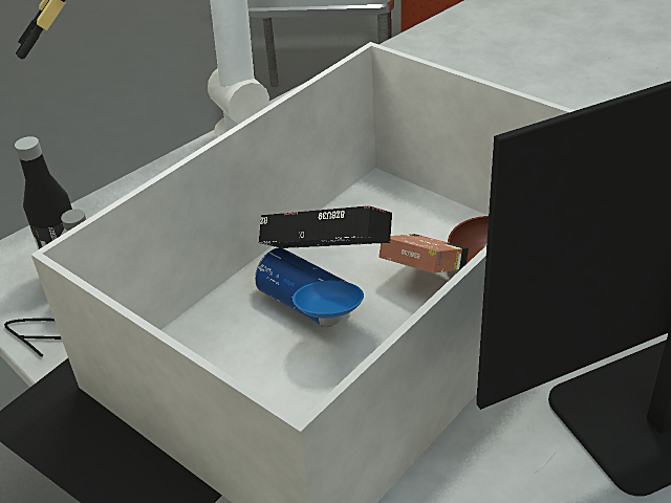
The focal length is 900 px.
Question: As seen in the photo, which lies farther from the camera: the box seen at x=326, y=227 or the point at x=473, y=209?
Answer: the point at x=473, y=209

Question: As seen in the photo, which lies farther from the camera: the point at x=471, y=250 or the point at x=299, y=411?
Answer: the point at x=471, y=250

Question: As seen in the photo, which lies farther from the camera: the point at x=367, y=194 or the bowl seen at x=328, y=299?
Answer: the point at x=367, y=194

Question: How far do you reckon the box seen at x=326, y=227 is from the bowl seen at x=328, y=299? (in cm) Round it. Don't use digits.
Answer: nine centimetres

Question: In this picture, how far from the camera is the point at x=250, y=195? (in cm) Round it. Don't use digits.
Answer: one hundred twenty-three centimetres

